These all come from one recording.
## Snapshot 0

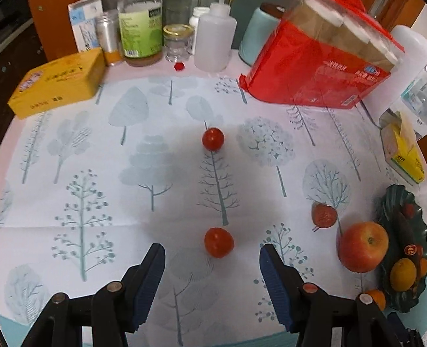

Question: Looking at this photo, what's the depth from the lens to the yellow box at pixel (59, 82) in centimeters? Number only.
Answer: 22.4

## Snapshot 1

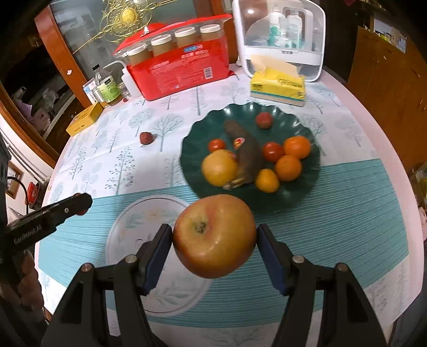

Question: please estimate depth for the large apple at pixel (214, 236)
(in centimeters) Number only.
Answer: 9.7

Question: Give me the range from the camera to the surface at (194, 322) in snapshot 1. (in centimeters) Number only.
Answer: 16.8

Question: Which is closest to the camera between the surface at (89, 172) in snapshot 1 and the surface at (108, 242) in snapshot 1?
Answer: surface at (108, 242) in snapshot 1

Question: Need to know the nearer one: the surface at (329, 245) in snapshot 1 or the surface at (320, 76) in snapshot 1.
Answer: surface at (329, 245) in snapshot 1

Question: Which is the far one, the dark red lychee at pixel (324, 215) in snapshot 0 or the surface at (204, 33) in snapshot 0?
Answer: surface at (204, 33) in snapshot 0

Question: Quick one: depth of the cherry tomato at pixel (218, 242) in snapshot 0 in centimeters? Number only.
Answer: 18.1

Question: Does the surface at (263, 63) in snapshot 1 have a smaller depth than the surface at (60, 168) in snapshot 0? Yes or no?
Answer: No.

